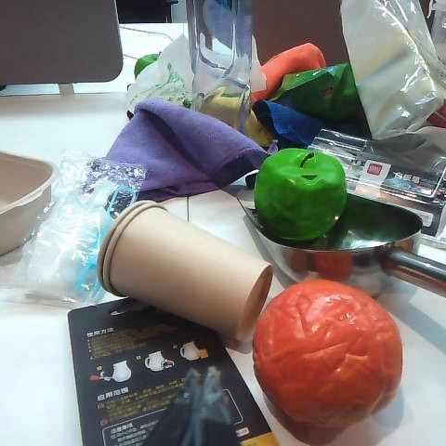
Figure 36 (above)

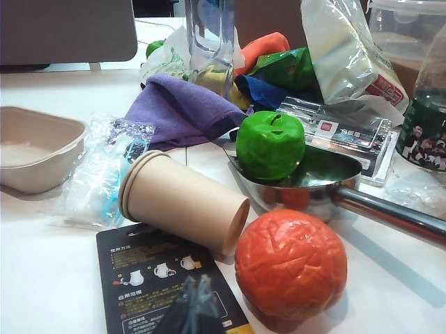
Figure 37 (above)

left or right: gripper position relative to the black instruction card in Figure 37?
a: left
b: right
b
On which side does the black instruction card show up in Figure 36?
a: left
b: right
a
